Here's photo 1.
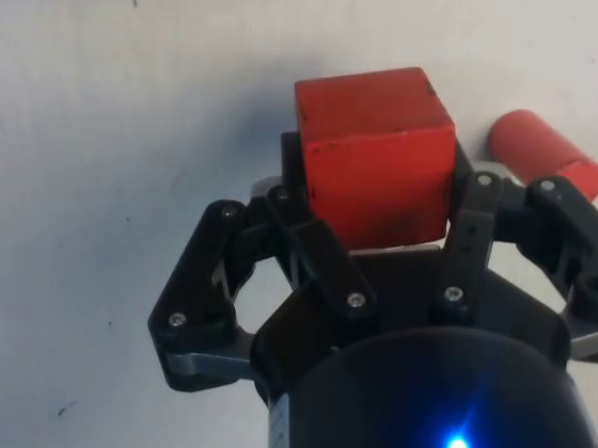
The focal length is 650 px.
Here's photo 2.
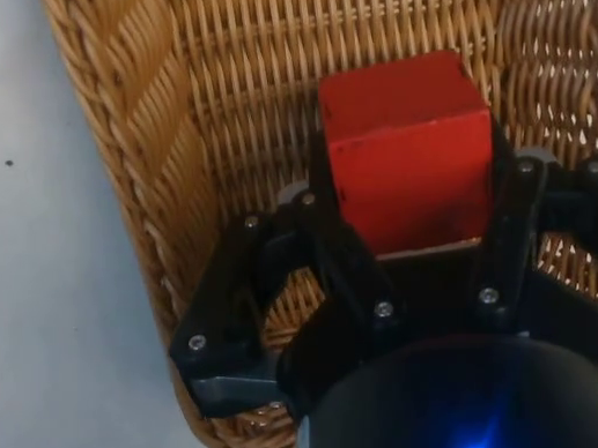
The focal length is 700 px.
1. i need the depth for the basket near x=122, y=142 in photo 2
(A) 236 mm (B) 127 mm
A
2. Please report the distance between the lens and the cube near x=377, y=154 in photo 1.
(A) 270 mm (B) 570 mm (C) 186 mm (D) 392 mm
C
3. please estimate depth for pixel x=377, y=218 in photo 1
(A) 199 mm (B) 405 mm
A
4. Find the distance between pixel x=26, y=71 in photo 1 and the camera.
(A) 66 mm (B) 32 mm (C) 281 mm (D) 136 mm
C
